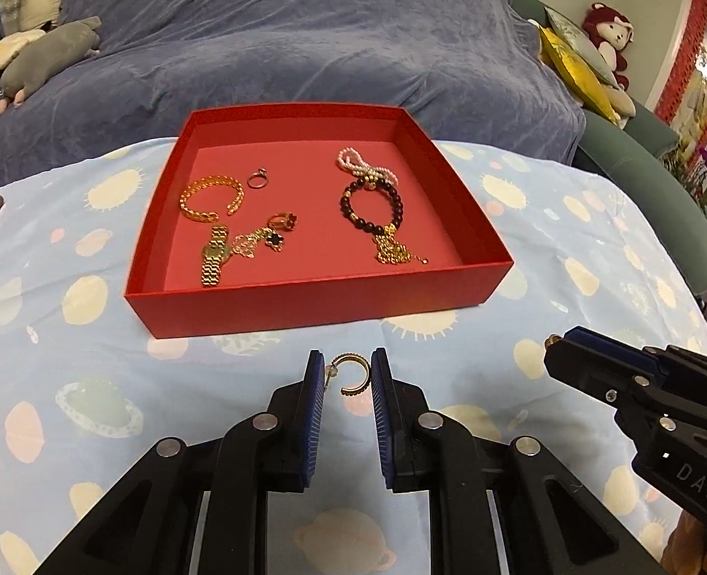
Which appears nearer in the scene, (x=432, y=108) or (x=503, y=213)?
(x=503, y=213)

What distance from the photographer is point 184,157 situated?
0.834ft

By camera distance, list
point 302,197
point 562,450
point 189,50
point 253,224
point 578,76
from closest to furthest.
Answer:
point 562,450, point 253,224, point 302,197, point 189,50, point 578,76

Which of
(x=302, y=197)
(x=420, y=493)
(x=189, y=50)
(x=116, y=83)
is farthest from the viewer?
(x=189, y=50)

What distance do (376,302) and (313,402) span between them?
110 mm

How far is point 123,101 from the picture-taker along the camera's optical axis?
1.722 feet

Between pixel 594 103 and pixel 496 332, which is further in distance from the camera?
pixel 594 103

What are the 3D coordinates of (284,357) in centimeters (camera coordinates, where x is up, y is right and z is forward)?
(-4.2, -4.1, 18.7)

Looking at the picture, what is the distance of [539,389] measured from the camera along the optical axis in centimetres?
19.7

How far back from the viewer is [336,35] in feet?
2.418

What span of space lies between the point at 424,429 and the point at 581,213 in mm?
445

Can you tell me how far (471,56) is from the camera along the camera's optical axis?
0.828m

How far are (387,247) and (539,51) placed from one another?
1.501 m

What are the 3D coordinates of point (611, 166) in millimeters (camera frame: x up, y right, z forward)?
(423, 914, 791)

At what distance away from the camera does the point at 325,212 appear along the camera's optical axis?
26.7cm

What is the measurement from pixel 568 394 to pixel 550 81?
4.230 feet

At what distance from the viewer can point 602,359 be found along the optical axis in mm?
97

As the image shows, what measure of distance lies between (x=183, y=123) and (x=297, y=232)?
630 mm

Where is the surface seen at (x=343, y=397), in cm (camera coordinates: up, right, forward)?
(-6.4, -0.6, 17.8)

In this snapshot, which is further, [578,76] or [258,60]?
[578,76]

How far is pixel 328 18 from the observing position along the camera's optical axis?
2.553 feet

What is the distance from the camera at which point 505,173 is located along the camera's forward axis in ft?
1.247

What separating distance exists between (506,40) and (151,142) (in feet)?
4.509
